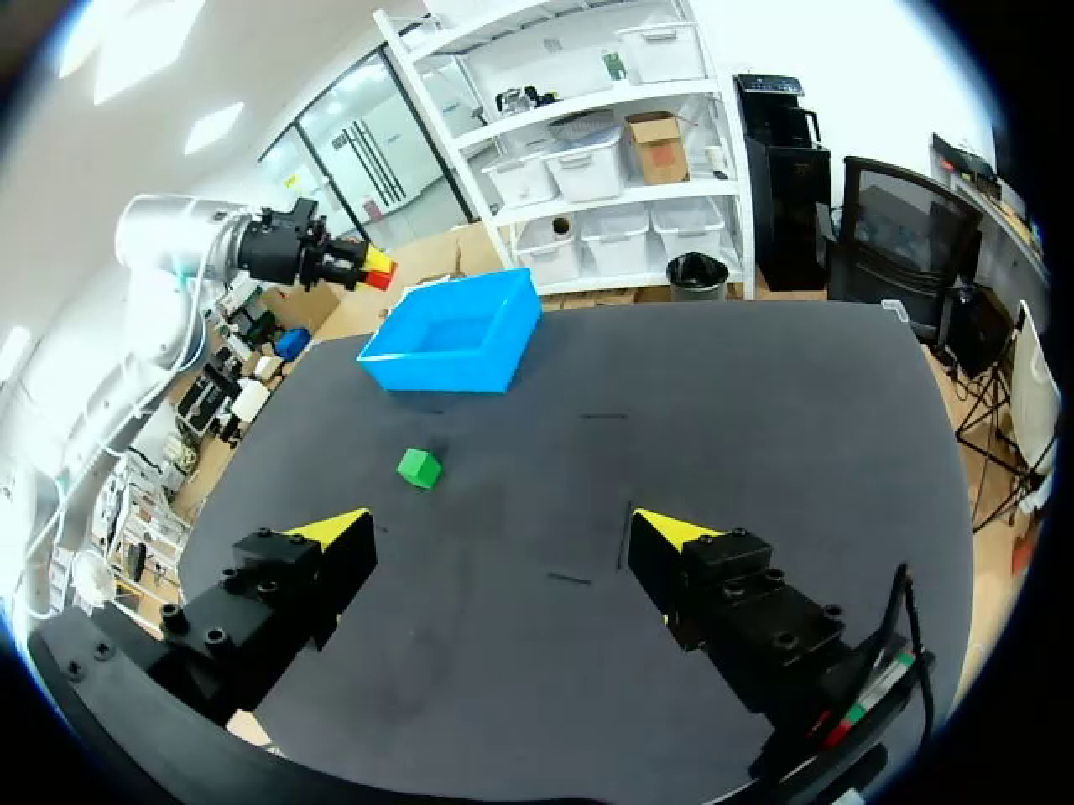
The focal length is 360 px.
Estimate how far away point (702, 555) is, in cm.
7.3
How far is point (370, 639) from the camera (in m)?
0.258
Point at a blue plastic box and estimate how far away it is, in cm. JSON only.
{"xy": [457, 336], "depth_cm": 54.4}
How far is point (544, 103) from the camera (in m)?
1.158
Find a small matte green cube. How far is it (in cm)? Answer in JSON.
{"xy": [420, 465], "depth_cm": 35.1}
